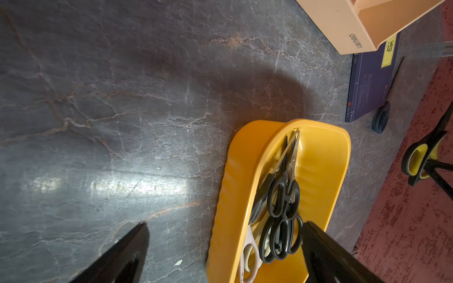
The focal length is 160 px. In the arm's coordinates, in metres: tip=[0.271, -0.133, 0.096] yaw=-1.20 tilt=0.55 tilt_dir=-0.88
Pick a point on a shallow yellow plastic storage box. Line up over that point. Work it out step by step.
Shallow yellow plastic storage box: pixel (257, 143)
Where the gripper would land: (183, 169)
Gap right in the picture ≈ 0.053 m
Gap up in the picture ≈ 0.032 m
Picture right, in the arm's axes = (cos(yaw), sin(yaw)) = (cos(-1.20), sin(-1.20)) = (0.362, -0.932)
Picture up, in the arm's axes = (-sin(yaw), cos(yaw)) = (0.932, 0.362)
Move = gap right · picture right + gap up · picture up = 0.053 · (0.362, -0.932) + 0.032 · (0.932, 0.362) = (0.049, -0.038) m
Target = tip + move = (0.271, -0.133) + (0.049, -0.038) = (0.320, -0.171) m
Length of the move = √(0.049² + (-0.038)²) = 0.062 m
Lined up before moving (within 0.02 m)? 0.062 ≥ 0.02, so no
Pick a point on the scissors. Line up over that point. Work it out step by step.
Scissors: pixel (283, 214)
Where the gripper would land: (183, 169)
Gap right in the picture ≈ 0.119 m
Gap up in the picture ≈ -0.077 m
Picture right, in the arm's axes = (cos(yaw), sin(yaw)) = (cos(-1.20), sin(-1.20)) = (0.362, -0.932)
Picture up, in the arm's axes = (-sin(yaw), cos(yaw)) = (0.932, 0.362)
Move = gap right · picture right + gap up · picture up = 0.119 · (0.362, -0.932) + (-0.077) · (0.932, 0.362) = (-0.029, -0.139) m
Target = tip + move = (0.271, -0.133) + (-0.029, -0.139) = (0.242, -0.272) m
Length of the move = √((-0.029)² + (-0.139)²) = 0.142 m
Lined up before moving (within 0.02 m)? 0.142 ≥ 0.02, so no
